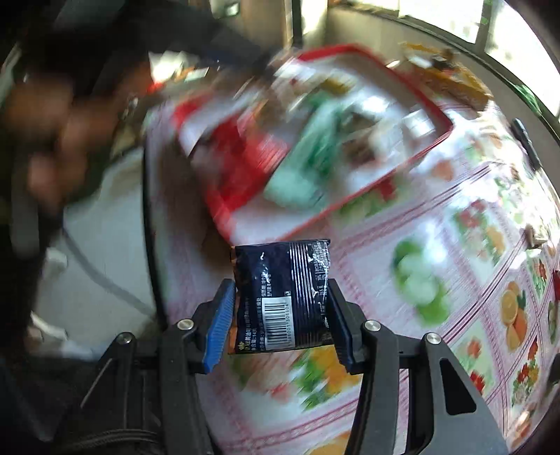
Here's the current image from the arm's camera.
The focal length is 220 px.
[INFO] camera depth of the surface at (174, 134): 23 centimetres.
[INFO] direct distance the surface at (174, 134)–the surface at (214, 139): 13 centimetres.
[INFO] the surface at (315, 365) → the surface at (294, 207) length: 13 centimetres.
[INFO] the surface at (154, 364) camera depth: 6 centimetres.
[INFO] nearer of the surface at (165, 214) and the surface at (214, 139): The surface at (214, 139).
